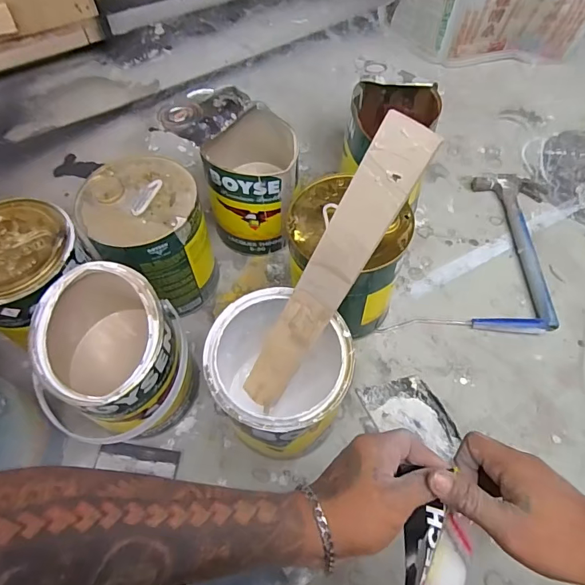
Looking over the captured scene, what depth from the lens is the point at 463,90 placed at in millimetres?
1004

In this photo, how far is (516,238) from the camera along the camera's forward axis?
2.575 feet

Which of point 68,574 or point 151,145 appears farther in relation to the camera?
point 151,145

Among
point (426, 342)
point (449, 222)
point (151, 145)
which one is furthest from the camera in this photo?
point (151, 145)

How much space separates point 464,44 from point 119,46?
851mm

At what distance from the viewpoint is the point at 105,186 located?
594 millimetres

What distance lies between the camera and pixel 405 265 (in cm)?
77.2

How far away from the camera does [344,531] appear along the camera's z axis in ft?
0.963

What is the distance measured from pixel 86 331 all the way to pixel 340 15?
107.4cm

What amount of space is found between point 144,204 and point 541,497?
1.756 feet

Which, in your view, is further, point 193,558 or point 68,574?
point 193,558

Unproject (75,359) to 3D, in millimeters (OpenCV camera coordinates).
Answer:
(-300, 92, 596)

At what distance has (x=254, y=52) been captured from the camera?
42.64 inches

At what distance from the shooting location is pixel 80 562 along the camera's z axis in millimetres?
233

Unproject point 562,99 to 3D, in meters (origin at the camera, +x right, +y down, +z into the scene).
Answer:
(0.655, -0.469, 1.045)

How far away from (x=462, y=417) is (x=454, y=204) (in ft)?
1.363

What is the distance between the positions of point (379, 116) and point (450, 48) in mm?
424

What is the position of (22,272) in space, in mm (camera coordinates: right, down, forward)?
(-328, -24, 524)

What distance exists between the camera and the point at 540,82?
107.4cm

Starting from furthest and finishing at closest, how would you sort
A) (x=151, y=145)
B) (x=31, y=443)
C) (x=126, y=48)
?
(x=126, y=48) → (x=151, y=145) → (x=31, y=443)

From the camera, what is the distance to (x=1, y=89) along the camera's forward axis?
1.008 metres

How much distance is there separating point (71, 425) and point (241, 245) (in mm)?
388

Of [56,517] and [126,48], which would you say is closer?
[56,517]
